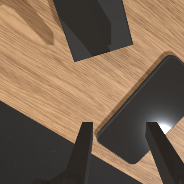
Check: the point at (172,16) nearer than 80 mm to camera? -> no
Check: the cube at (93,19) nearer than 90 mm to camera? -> no
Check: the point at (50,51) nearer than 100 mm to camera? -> no
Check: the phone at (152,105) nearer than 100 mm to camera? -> no
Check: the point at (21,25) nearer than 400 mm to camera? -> yes
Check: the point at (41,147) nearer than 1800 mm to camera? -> yes
